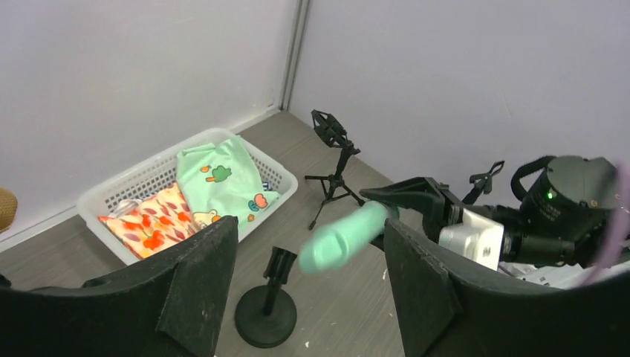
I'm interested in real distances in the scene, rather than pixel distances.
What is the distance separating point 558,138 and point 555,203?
52.9 centimetres

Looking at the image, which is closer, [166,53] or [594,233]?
[594,233]

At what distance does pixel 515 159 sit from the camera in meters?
0.738

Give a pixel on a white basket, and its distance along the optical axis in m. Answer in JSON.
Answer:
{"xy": [111, 193], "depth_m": 0.600}

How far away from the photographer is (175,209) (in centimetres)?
65.6

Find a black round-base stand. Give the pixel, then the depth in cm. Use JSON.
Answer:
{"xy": [266, 312], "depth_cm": 56.9}

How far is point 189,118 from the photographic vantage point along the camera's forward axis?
2.614ft

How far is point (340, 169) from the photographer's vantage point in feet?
2.393

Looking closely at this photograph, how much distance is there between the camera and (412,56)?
768mm

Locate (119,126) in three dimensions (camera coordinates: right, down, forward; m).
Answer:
(-0.399, -0.112, 0.653)

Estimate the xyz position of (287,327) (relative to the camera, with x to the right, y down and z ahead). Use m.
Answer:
(-0.048, 0.265, 0.576)

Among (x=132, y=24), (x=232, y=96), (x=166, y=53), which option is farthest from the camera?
(x=232, y=96)

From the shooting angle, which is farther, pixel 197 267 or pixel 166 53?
pixel 166 53

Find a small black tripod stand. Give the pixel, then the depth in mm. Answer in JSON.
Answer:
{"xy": [343, 161], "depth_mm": 708}

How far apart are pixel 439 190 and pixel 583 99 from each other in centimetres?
51.3

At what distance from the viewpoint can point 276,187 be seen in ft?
2.396

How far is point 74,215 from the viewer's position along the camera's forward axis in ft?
2.109

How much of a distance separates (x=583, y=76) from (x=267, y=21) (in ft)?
2.284

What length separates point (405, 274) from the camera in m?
0.110

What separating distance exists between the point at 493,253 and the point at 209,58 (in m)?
0.710
